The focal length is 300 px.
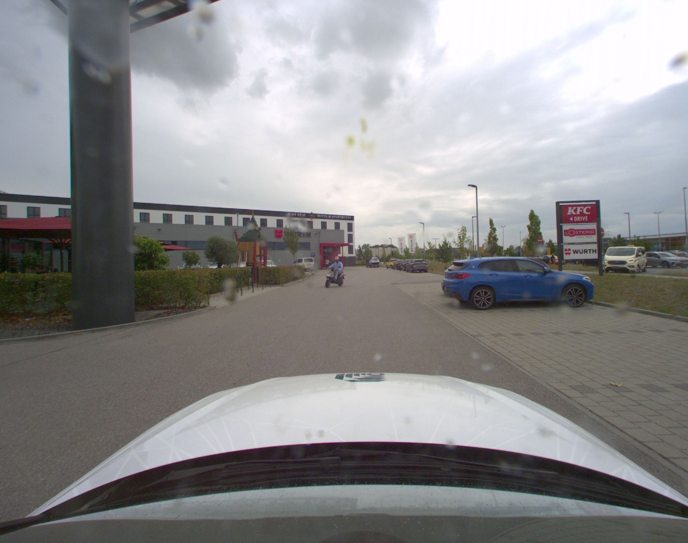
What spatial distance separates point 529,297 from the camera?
864cm

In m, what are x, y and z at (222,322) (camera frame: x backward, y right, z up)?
(-7.62, -2.96, -1.22)

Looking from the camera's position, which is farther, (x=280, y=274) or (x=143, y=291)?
(x=280, y=274)

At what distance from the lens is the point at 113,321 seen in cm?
766

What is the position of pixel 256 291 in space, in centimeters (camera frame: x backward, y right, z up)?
(-1492, -419, -94)

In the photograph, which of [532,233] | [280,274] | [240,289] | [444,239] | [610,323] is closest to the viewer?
[610,323]

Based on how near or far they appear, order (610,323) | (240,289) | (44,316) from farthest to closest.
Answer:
(240,289)
(44,316)
(610,323)

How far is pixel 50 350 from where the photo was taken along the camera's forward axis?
5.43 meters

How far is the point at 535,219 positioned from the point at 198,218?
214ft

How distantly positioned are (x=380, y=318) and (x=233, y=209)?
71.7 metres

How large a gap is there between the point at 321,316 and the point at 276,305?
9.00ft

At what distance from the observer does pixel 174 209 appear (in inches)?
2628

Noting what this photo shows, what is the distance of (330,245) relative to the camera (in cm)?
5202

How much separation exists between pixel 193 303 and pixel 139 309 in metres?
1.41

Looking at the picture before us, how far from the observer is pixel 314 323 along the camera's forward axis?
7167mm

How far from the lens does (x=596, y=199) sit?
16.8 meters

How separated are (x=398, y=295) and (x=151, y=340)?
895 cm

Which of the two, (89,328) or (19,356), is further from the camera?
(89,328)

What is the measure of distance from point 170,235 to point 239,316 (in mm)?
38546

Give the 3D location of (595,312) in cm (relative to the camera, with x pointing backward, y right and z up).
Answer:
(-764, 656, -106)

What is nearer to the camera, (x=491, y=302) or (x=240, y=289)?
(x=491, y=302)

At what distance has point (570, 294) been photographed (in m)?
8.59

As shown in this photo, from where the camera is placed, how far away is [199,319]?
7908mm
